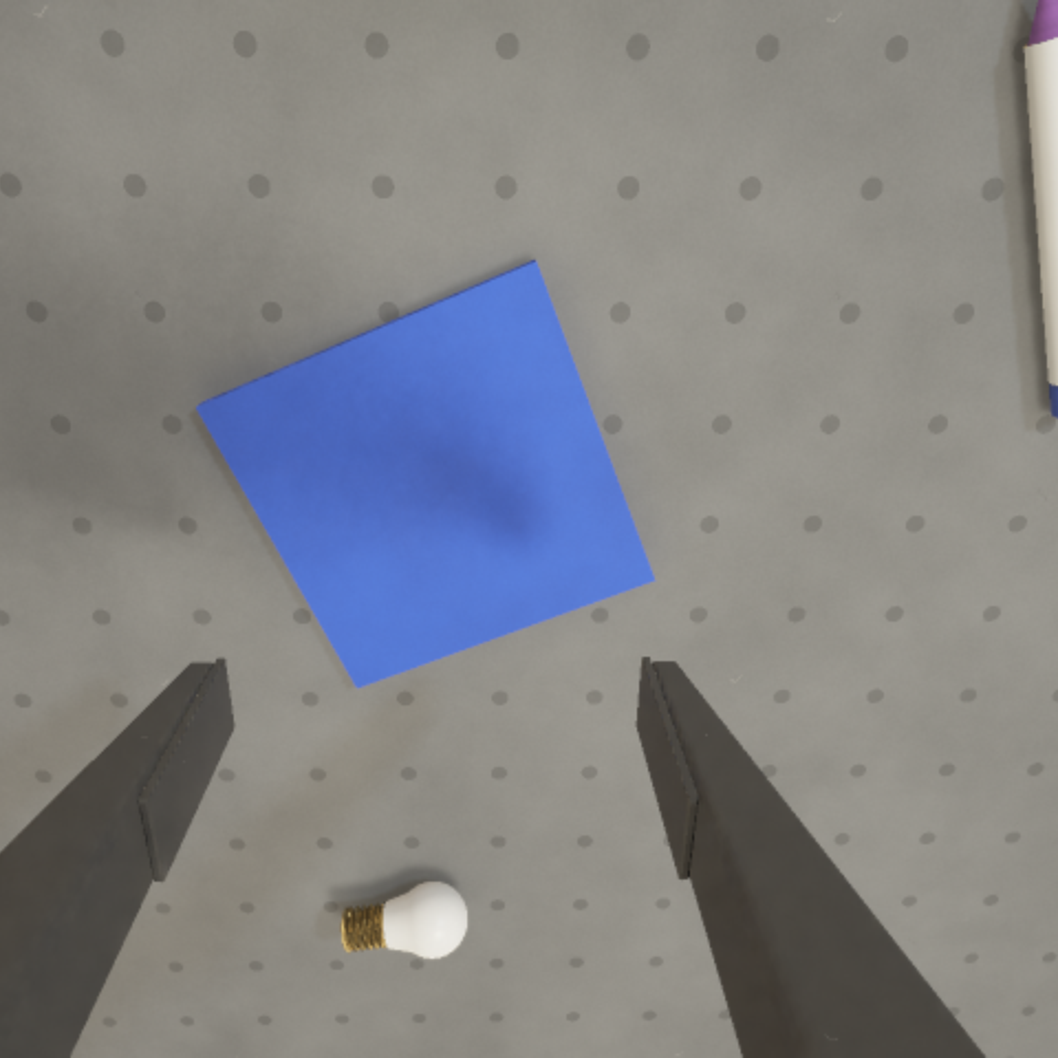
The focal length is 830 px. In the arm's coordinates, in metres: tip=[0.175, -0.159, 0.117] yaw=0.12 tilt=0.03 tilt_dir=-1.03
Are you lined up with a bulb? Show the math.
Bulb: at (408, 922)
Spot straight below the gripper: (445, 551)
Gap right in the image ≈ -0.014 m
Gap up in the image ≈ -0.123 m
Image right, in the arm's axes = (cos(yaw), sin(yaw)) = (cos(0.12), sin(0.12)) = (0.993, 0.120)
Image up, in the arm's axes = (-sin(yaw), cos(yaw)) = (-0.120, 0.993)
Move = gap right × image right + gap up × image up = -0.014 × (0.993, 0.120) + (-0.123) × (-0.120, 0.993) = (0.001, -0.124) m
Goal = tip + move = (0.175, -0.159) + (0.001, -0.124) = (0.176, -0.283) m
Distance to move = √(0.001² + (-0.124)²) = 0.124 m
Lined up (within 0.02 m)? 0.124 ≥ 0.02, so no
